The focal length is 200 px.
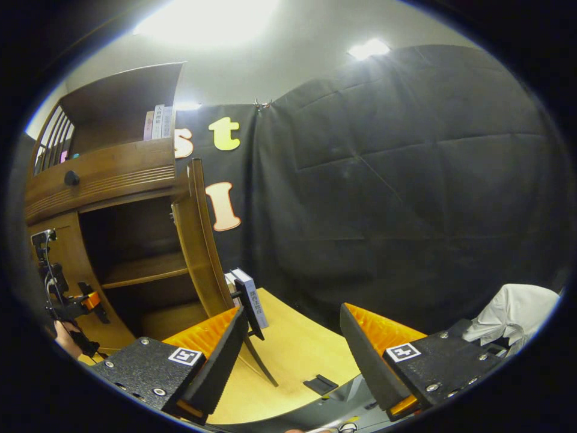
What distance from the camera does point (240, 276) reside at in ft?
2.028

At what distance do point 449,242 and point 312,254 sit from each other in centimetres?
59.4

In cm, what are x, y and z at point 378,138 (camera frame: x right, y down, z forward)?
(34.4, -34.3, 61.8)

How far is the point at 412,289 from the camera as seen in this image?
21.04 inches

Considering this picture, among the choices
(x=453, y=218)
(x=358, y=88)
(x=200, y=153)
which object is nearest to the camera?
(x=453, y=218)

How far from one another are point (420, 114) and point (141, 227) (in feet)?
3.827

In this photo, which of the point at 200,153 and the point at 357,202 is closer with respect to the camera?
the point at 357,202

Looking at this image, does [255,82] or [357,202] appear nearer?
[357,202]

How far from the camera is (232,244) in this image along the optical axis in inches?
43.53

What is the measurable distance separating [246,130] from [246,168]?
1.149 feet

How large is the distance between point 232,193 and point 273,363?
1019 mm

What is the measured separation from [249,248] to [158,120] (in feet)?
3.100

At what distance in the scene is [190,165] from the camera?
18.9 centimetres

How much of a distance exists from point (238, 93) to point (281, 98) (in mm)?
486

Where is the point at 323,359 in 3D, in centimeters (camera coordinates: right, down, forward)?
(9.7, 45.7, 38.9)

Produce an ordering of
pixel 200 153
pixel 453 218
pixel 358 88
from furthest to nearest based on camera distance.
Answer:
1. pixel 200 153
2. pixel 358 88
3. pixel 453 218

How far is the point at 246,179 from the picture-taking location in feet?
3.907

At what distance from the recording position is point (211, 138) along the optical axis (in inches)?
43.22

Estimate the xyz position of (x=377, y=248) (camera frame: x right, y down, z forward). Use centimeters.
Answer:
(32.8, 13.1, 64.6)

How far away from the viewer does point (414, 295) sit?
52.5 cm

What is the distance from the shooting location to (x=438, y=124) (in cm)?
43.5

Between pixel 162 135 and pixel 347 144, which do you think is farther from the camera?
pixel 347 144

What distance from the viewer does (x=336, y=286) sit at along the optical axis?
2.573 ft
